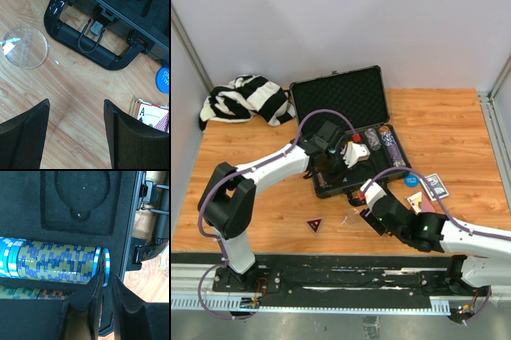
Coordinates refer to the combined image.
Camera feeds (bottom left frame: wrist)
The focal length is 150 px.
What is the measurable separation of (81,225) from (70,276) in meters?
0.051

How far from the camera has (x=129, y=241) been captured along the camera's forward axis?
0.141 metres

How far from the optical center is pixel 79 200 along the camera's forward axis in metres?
0.154

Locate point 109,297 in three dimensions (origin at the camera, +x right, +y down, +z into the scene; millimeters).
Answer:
(27, 45, 162)

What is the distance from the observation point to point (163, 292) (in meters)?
0.209

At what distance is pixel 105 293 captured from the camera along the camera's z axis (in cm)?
16.1

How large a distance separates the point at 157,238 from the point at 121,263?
0.058 metres

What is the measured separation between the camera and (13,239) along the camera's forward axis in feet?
0.497

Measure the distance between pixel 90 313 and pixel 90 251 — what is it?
3.05 inches

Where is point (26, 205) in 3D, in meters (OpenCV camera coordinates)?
(-0.050, -0.044, 0.143)

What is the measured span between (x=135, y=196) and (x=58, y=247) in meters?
0.082

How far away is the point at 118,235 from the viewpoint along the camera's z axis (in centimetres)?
14.2

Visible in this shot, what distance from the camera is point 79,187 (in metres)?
0.152

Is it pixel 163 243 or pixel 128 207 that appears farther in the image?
pixel 163 243

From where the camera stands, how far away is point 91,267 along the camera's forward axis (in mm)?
138
